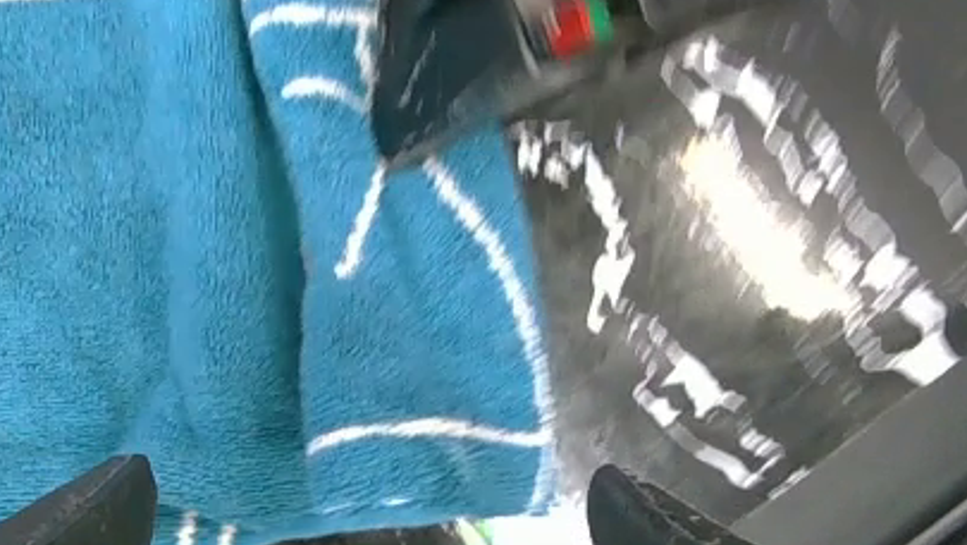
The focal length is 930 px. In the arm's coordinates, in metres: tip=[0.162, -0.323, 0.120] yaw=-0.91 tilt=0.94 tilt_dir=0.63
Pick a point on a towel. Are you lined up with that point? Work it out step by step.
Towel: pixel (5, 192)
Spot straight below the gripper: (362, 480)
Offset right in the picture ≈ -0.092 m
Offset up in the picture ≈ 0.071 m
Picture right, in the arm's axes = (cos(yaw), sin(yaw)) = (cos(-0.91), sin(-0.91)) = (0.614, -0.790)
Picture up, in the arm's axes = (-sin(yaw), cos(yaw)) = (0.790, 0.614)
Move = offset right * picture right + offset up * picture up = -0.092 * (0.614, -0.790) + 0.071 * (0.790, 0.614) = (0.000, 0.116) m
Goal = tip + move = (0.162, -0.323) + (0.000, 0.116) = (0.162, -0.207) m
Distance to move = sqrt(0.000^2 + 0.116^2) = 0.116 m
Lined up (within 0.02 m)? 0.116 >= 0.02, so no
